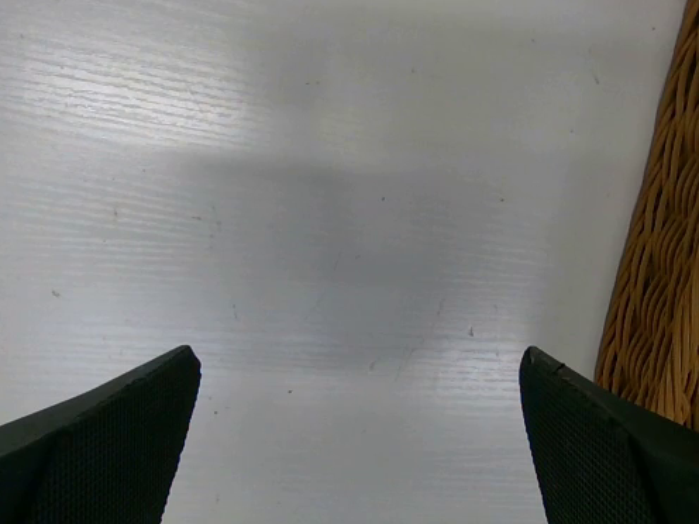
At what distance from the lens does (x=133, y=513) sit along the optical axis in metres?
0.110

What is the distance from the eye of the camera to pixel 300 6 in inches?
8.50

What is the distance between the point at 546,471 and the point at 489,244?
5.73 inches

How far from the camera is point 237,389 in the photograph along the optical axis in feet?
0.843

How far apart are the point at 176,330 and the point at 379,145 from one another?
0.119m

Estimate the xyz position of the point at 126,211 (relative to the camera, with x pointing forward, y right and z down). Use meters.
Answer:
(0.229, -0.090, -0.020)

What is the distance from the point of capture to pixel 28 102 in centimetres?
21.4

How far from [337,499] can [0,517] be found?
0.230 meters

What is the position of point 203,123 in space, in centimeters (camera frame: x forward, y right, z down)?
(22.3, -5.7, -5.4)

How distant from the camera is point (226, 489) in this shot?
0.271 meters

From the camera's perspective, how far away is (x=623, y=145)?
247 millimetres

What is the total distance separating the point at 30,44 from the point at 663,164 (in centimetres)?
25.8

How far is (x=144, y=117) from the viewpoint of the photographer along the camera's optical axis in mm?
220

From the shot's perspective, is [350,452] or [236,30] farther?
[350,452]

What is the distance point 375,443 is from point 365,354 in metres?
0.050

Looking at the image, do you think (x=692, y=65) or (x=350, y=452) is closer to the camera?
(x=692, y=65)

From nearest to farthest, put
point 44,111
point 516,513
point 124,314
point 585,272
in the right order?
point 44,111, point 124,314, point 585,272, point 516,513

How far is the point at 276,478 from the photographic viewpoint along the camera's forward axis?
0.897ft

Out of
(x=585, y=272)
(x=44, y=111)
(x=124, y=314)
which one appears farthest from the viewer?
(x=585, y=272)

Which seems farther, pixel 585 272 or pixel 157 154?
pixel 585 272

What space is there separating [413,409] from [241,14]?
0.624ft

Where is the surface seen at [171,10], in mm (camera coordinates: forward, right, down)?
(211, -65, -92)

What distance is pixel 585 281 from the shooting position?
0.264 metres
